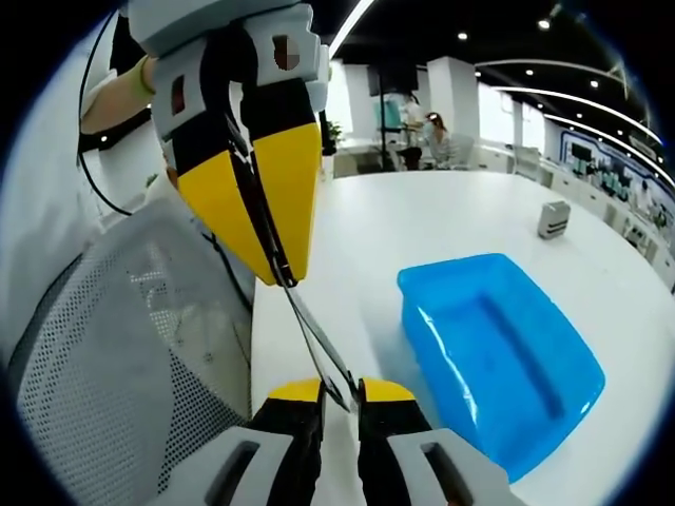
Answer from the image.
Measured from the camera, the spot at (474,274) is 18.2 cm away.
Between the spot at (242,345) and the spot at (479,414), the object deeper in the scene is the spot at (242,345).
When the spot at (460,325) and the spot at (367,288) are compared by camera distance, the farther is the spot at (367,288).
Taking depth into account, the spot at (242,345) and the spot at (474,274) are 23.5 cm apart.
The z-distance from the camera to the spot at (280,341) is 19.2 cm.
Relative to the camera, the spot at (419,176) sits at a depth of 64.9 cm.
